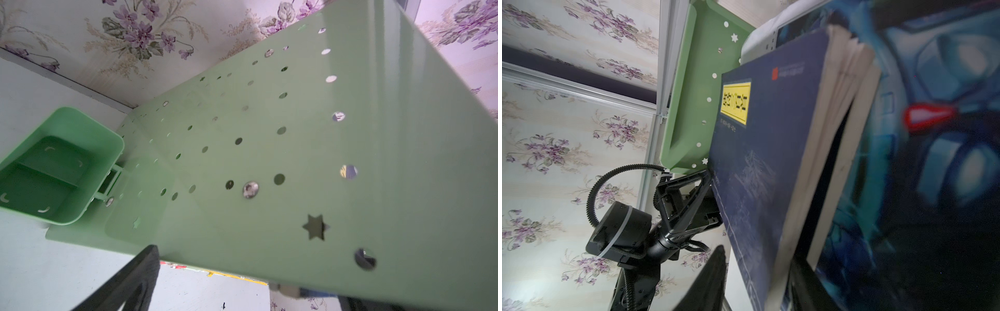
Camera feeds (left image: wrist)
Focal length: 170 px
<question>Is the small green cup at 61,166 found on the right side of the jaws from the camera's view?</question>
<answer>No.</answer>
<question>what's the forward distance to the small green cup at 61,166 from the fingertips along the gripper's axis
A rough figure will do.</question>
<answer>13 cm.</answer>
